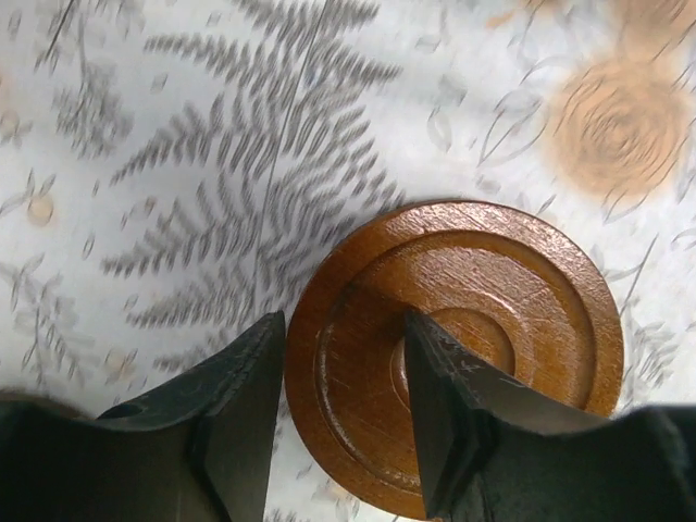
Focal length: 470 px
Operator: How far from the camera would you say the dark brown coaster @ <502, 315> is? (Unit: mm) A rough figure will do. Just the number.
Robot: 151
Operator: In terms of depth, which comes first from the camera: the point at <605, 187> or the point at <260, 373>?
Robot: point at <260, 373>
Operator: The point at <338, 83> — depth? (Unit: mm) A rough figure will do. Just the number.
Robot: 146
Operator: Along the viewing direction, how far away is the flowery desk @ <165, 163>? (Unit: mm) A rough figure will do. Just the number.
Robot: 151
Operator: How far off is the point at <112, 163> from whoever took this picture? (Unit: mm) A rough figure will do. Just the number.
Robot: 151
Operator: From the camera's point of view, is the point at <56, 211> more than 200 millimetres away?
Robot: Nope
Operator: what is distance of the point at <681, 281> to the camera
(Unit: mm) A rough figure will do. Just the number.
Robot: 154
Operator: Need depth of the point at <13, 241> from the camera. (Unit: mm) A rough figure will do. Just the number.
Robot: 156
